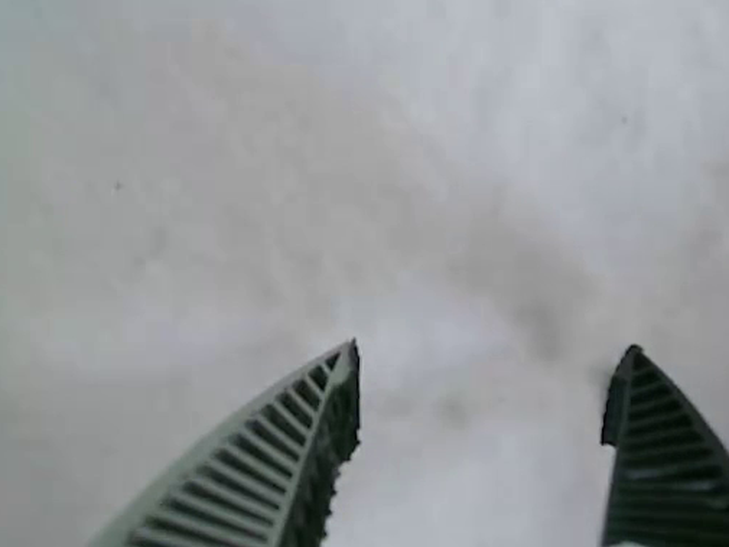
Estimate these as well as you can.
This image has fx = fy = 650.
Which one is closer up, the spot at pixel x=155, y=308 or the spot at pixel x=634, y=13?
The spot at pixel x=634, y=13

